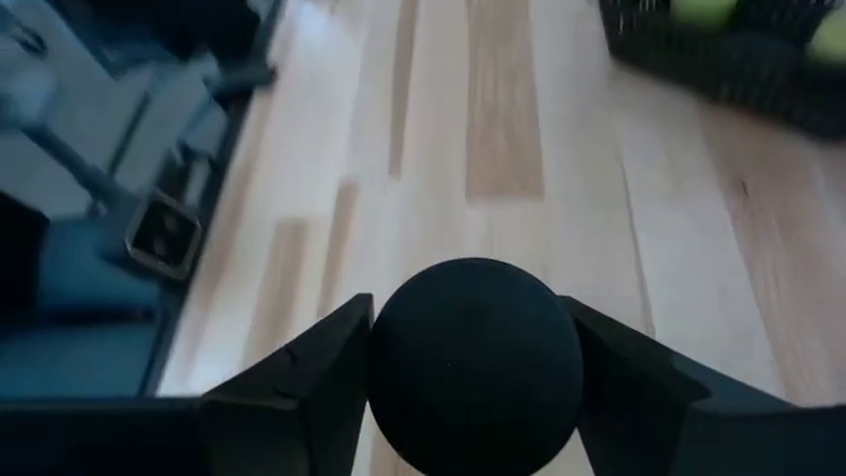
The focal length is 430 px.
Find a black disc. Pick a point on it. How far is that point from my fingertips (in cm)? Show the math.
Where the fingertips would meet: pixel (466, 314), depth ~ 10.9 cm
Black disc: pixel (473, 352), depth ~ 8.6 cm
Ahead = object depth - fingertip depth = 8.6 - 10.9 = -2.3 cm
Right of the fingertips ~ -0.1 cm
Down from the fingertips ~ 0.4 cm
Straight-line distance = sqrt(ahead**2 + right**2 + down**2) = sqrt((-2.3)**2 + (-0.1)**2 + 0.4**2) = 2.3 cm
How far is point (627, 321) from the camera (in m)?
0.20
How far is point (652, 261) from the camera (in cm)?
21.3
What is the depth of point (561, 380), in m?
0.08
